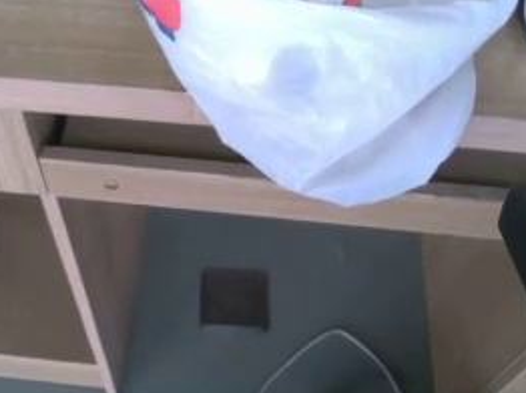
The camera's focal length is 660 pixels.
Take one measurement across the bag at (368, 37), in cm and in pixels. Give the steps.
Actual span ≈ 19.6 cm
Edges: (157, 37), (488, 37)
Apparent span = 488 - 157 = 331 px
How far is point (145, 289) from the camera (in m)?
1.134
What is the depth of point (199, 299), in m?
1.124
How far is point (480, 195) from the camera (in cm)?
50.0
